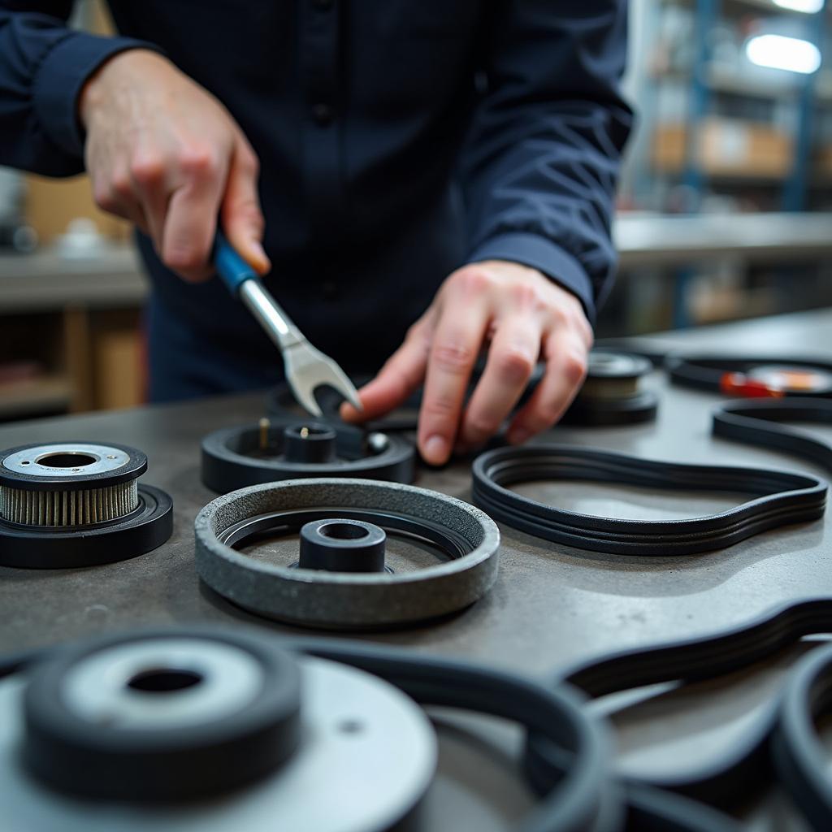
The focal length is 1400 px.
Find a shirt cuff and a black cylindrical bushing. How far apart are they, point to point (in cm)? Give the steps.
Shirt cuff: at (541, 262), depth ≈ 110.5 cm
Black cylindrical bushing: at (342, 546), depth ≈ 72.7 cm
Gap across the image ≈ 23.4 cm
Depth gap = 110.5 - 72.7 = 37.8 cm
Distance = √(gap across the image² + depth gap²) = √(23.4² + 37.8²) = 44.5 cm
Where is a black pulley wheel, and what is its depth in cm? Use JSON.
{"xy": [163, 715], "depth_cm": 55.5}
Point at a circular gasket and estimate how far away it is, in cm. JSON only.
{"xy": [347, 588], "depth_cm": 68.3}
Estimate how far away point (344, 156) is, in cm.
134.0
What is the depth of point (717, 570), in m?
0.805
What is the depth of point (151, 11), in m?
1.295
